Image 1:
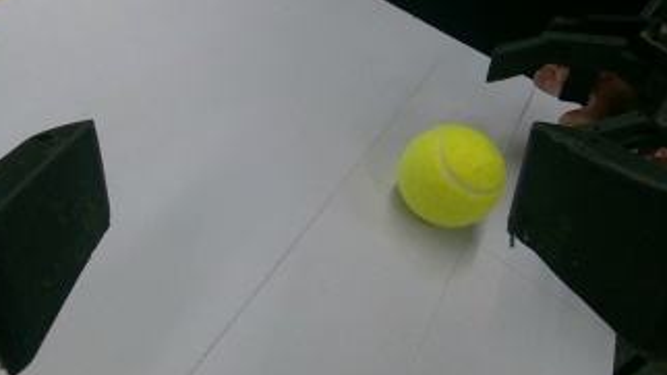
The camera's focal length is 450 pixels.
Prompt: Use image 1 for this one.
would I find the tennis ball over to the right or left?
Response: right

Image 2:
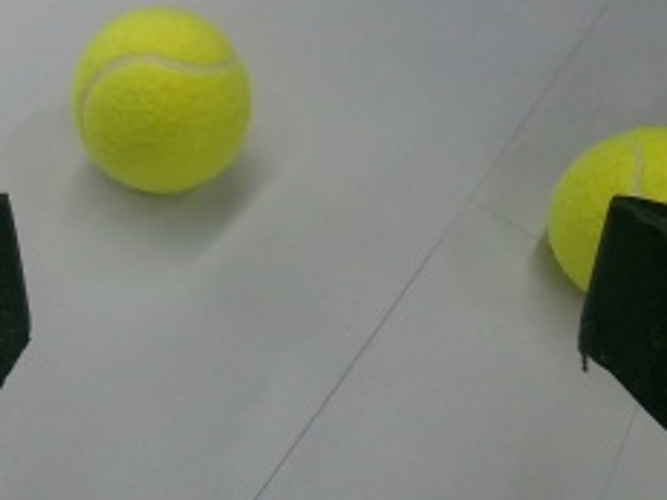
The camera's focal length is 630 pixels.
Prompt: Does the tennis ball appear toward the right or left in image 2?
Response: left

